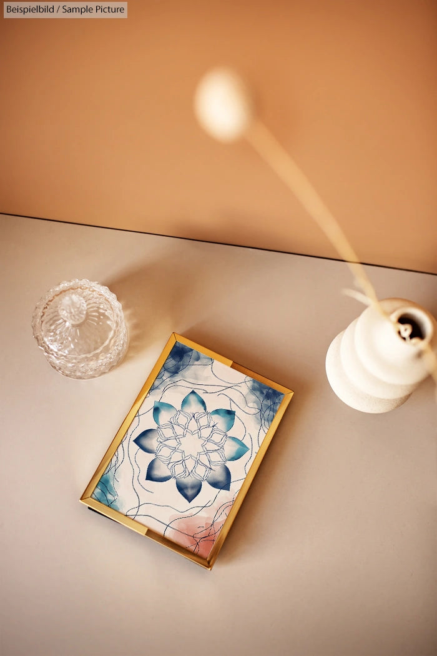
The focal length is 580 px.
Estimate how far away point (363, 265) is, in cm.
58.8
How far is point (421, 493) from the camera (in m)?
0.511
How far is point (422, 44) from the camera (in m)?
0.424
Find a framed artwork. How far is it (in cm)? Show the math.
Location: (188, 450)
Edge pixels: (145, 533), (234, 362)
Size in pixels = sqrt((234 - 145)^2 + (533 - 362)^2) = 193 px
Real size ≈ 16.8 cm
Depth = focal length * real size / size in pixels = 580 * 16.8 / 193 = 50.5 cm
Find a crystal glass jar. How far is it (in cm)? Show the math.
Location: (80, 328)
Edge pixels: (55, 287), (105, 372)
Size in pixels = sqrt((105 - 55)^2 + (372 - 287)^2) = 99 px
Real size ≈ 9.0 cm
Depth = focal length * real size / size in pixels = 580 * 9.0 / 99 = 52.7 cm
